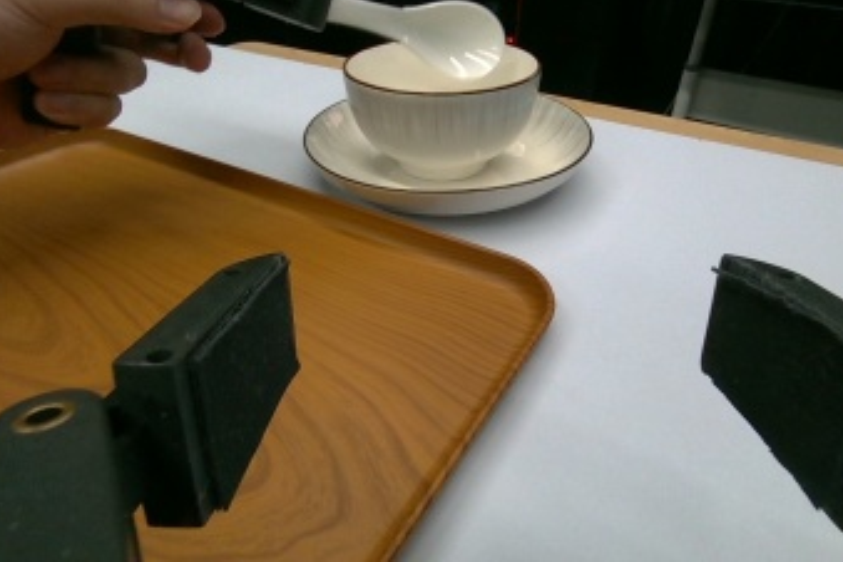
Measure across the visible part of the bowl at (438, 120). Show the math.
True size ~ 10.0 cm
Edges: (352, 109), (531, 116)
Size in pixels = sqrt((531 - 352)**2 + (116 - 109)**2) = 179 px
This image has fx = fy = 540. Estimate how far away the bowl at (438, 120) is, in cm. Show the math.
Depth = focal length * true size / size in pixels = 540 * 10.0 / 179 = 30.2 cm
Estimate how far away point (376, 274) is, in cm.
26.5
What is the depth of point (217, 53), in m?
0.539
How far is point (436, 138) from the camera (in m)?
0.292
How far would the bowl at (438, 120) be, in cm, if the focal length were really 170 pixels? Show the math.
Depth = focal length * true size / size in pixels = 170 * 10.0 / 179 = 9.5 cm
